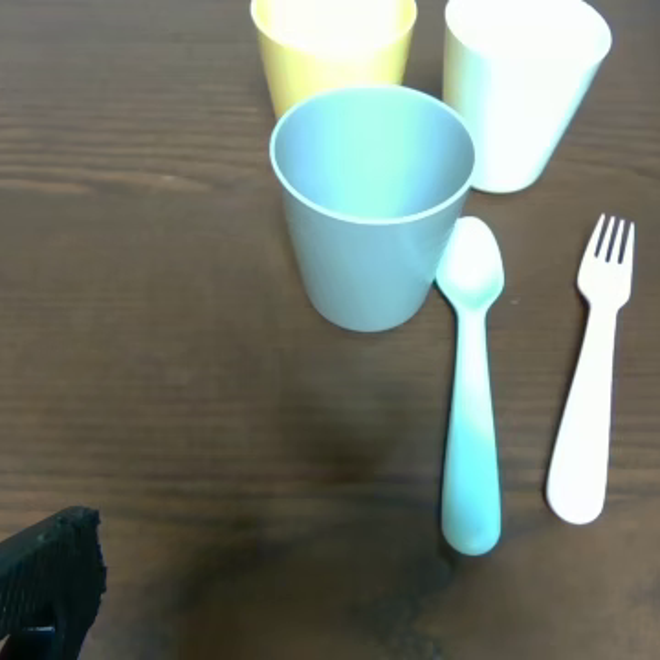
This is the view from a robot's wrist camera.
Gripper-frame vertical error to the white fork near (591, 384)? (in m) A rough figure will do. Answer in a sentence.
The gripper's vertical error to the white fork near (591, 384), expressed in its own frame, is 0.06 metres down.
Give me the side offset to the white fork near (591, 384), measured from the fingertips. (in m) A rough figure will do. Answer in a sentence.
The lateral offset of the white fork near (591, 384) from the gripper fingertips is 0.09 metres right.
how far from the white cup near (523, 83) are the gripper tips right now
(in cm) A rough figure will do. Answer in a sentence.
Right now, the white cup near (523, 83) is 23 centimetres from the gripper tips.
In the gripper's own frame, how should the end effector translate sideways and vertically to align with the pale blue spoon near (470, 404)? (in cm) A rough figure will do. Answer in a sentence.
The in-plane displacement from the gripper axis to the pale blue spoon near (470, 404) amounts to 4 centimetres right and 6 centimetres down.
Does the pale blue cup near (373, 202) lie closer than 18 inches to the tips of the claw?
yes
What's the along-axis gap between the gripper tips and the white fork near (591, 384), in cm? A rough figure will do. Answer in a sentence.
The remaining forward travel before the fingers are even with the white fork near (591, 384) is 15 centimetres.
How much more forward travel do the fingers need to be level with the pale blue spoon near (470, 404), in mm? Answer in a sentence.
Counting only the direction the gripper points, the pale blue spoon near (470, 404) is ahead of the jaw tips by 140 millimetres.
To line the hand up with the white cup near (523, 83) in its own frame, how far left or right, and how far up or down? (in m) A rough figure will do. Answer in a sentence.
To line the gripper up with the white cup near (523, 83) in its own frame, it should move 0.06 metres right and 0.06 metres up.
